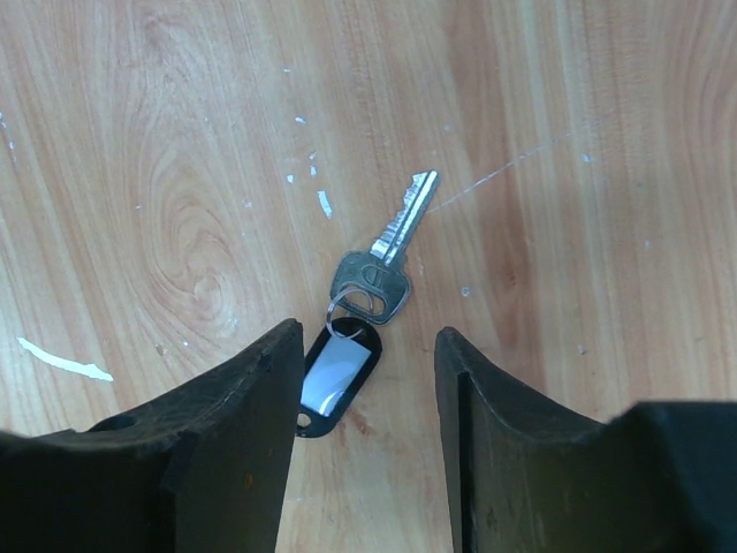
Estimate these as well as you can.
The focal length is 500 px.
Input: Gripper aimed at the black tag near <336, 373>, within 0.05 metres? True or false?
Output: True
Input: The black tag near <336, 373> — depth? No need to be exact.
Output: 0.17 metres
